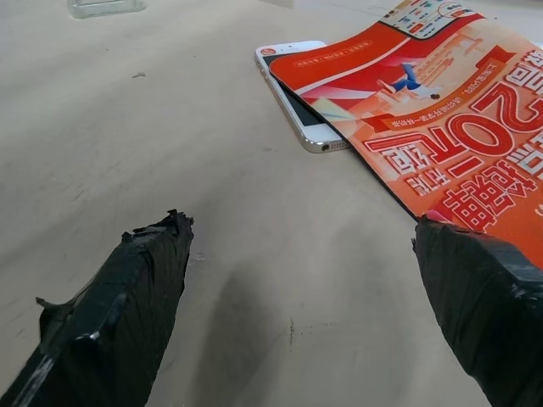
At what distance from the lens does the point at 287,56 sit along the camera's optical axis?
9.42 inches

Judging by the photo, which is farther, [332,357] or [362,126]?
[362,126]

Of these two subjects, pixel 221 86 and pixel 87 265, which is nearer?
pixel 87 265

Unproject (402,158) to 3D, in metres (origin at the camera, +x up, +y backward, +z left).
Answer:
(0.023, -0.171, -0.069)

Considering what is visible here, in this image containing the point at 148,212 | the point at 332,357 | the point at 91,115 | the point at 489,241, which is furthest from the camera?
the point at 91,115

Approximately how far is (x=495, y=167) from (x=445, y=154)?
0.023 metres

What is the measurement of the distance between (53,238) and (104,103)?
0.104 m

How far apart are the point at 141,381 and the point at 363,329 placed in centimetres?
7.6

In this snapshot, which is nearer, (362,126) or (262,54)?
(362,126)

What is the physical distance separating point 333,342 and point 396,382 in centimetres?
2.2

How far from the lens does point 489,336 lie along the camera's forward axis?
64mm

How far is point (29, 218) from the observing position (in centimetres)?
14.5

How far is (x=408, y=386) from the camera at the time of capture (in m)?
0.102

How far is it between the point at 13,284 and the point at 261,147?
122mm

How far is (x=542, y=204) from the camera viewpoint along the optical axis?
5.74 inches

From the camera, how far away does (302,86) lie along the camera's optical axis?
21.2cm

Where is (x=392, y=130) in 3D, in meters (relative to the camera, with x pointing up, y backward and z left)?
(0.040, -0.184, -0.069)

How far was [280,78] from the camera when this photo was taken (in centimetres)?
21.8

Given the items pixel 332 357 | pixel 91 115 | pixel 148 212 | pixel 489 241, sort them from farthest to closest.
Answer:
pixel 91 115
pixel 148 212
pixel 332 357
pixel 489 241

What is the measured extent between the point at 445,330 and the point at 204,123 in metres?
0.159

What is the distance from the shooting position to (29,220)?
144mm

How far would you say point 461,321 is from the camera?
0.072 meters

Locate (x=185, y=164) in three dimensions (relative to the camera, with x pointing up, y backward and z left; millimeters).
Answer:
(20, -170, 41)
